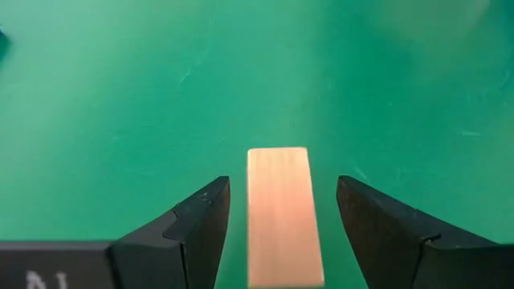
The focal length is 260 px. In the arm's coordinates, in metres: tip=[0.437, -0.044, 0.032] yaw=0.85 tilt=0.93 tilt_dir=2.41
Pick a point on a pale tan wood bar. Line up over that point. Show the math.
Pale tan wood bar: pixel (279, 216)
Where the gripper would land: (283, 192)
Gap right in the image ≈ -0.002 m
Gap up in the image ≈ -0.013 m
Image right, in the arm's axes = (cos(yaw), sin(yaw)) = (cos(0.85), sin(0.85)) = (0.660, 0.751)
Image up, in the arm's axes = (-sin(yaw), cos(yaw)) = (-0.751, 0.660)
Move = gap right × image right + gap up × image up = -0.002 × (0.660, 0.751) + (-0.013) × (-0.751, 0.660) = (0.008, -0.010) m
Goal = tip + move = (0.437, -0.044) + (0.008, -0.010) = (0.445, -0.054) m
Length of the move = √(0.008² + (-0.010)²) = 0.013 m
Lined up before the move (within 0.02 m)? 0.013 < 0.02, so yes
